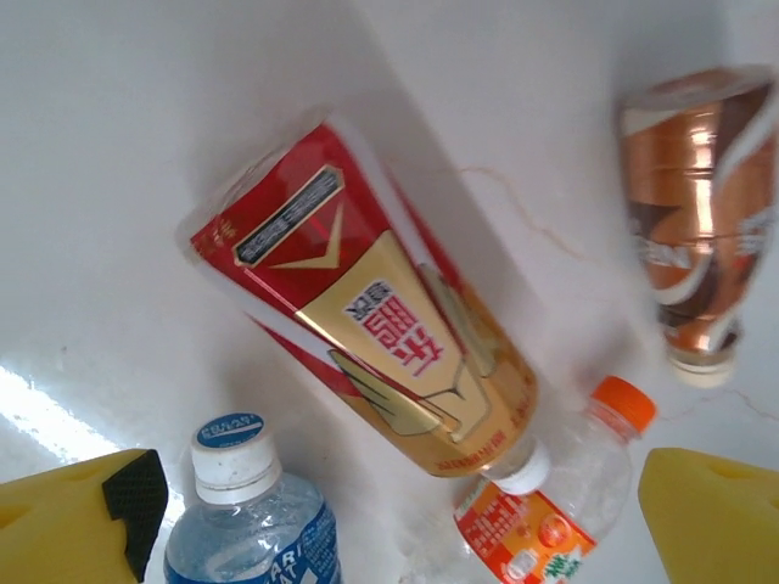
(1) Moving the brown bottle near [699, 133] toward the blue-labelled bottle near [261, 523]: is that a move to the left or to the right in this view?
(A) right
(B) left
Solution: (B)
(2) Moving forward 12 inches, would the gripper's fingertips go farther than the brown bottle near [699, 133]?
(A) No
(B) Yes
Solution: (B)
(3) In this photo, which way must the brown bottle near [699, 133] travel vertically to reach the blue-labelled bottle near [261, 523]: up or down?
(A) up
(B) down
Solution: (B)
